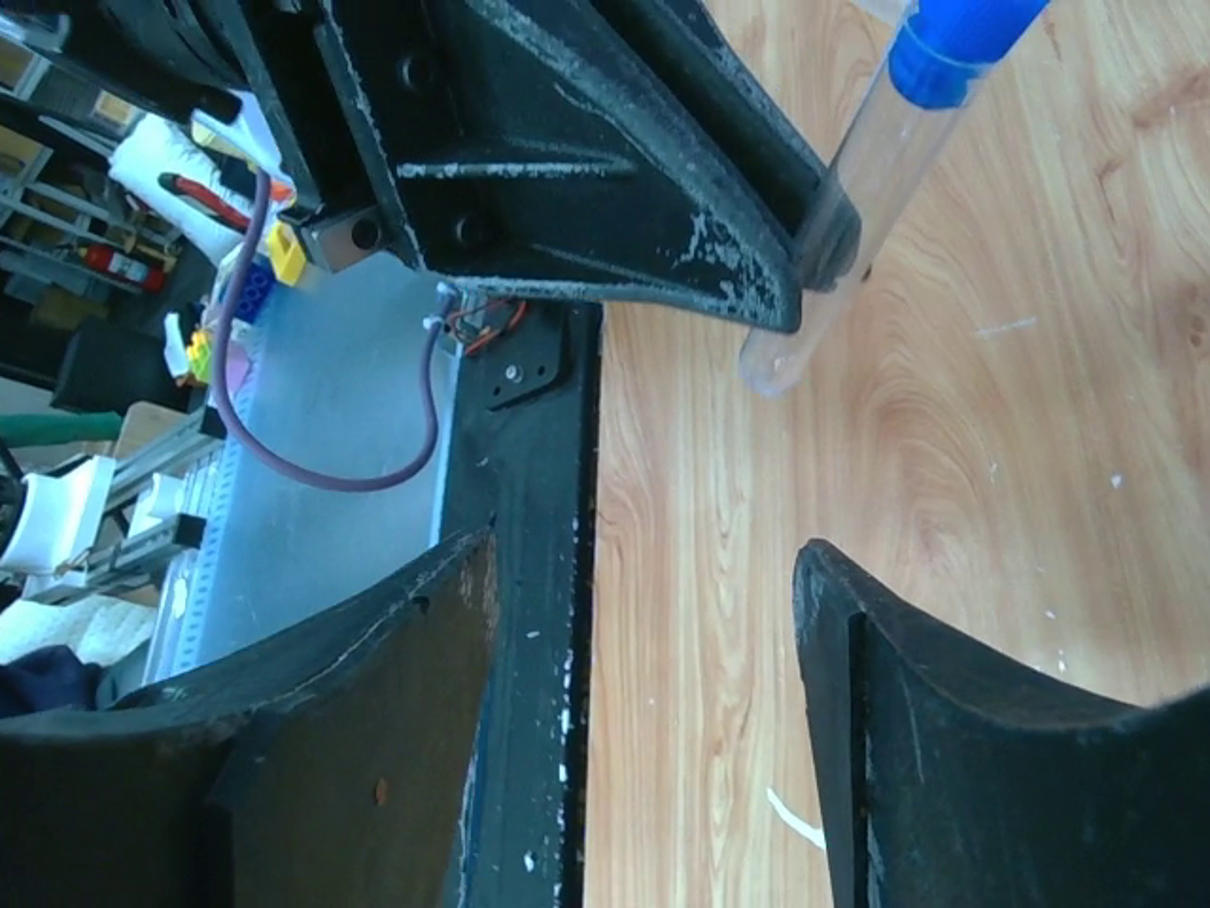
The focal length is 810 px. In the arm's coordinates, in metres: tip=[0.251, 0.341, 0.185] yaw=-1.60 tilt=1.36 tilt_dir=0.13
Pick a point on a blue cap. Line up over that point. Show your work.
Blue cap: pixel (959, 36)
Going straight down, the gripper lands at: (968, 669)
Gap right in the image ≈ 0.079 m
Gap up in the image ≈ 0.031 m
Image right, in the arm's axes = (cos(yaw), sin(yaw)) = (cos(-1.60), sin(-1.60)) = (-0.029, -1.000)
Image up, in the arm's axes = (-sin(yaw), cos(yaw)) = (1.000, -0.029)
Move = gap right * image right + gap up * image up = 0.079 * (-0.029, -1.000) + 0.031 * (1.000, -0.029) = (0.029, -0.080) m
New position = tip + move = (0.251, 0.341) + (0.029, -0.080) = (0.280, 0.261) m
Distance to move = sqrt(0.029^2 + (-0.080)^2) = 0.085 m
Lined up already (within 0.02 m)? 0.085 >= 0.02, so no
